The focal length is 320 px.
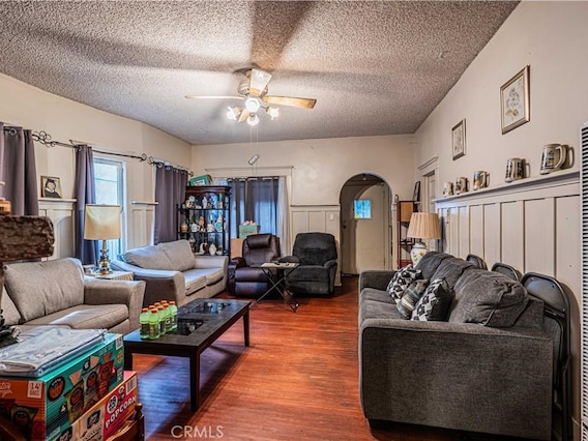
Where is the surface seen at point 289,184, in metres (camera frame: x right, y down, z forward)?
(-0.09, -0.66, 5.84)

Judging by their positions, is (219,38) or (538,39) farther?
(219,38)

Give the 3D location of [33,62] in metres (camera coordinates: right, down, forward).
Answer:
(-2.27, -1.38, 2.74)

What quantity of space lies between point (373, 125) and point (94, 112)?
382 cm

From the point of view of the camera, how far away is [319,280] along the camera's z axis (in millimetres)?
4889

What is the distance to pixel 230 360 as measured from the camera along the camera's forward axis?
9.18 feet

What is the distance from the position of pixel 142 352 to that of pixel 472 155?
3136mm

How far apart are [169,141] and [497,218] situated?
486 centimetres

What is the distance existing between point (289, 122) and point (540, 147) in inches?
133

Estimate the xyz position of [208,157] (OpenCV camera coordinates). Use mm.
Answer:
(-1662, -1216, 6149)

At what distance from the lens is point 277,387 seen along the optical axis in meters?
2.36

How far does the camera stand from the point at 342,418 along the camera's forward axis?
202 cm

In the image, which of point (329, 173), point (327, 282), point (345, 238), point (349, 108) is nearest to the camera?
point (349, 108)

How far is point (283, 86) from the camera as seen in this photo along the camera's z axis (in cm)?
336

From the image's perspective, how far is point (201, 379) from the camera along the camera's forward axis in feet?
8.16

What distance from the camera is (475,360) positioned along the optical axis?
1.70 meters

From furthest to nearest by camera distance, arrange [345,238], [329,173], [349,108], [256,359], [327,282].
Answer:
1. [345,238]
2. [329,173]
3. [327,282]
4. [349,108]
5. [256,359]

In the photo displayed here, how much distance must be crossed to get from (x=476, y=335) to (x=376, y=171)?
416 centimetres

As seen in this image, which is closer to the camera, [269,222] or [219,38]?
[219,38]

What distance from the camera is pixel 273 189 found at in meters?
5.84

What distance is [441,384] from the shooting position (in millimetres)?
1750

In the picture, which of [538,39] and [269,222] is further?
[269,222]

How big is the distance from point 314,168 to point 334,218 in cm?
99
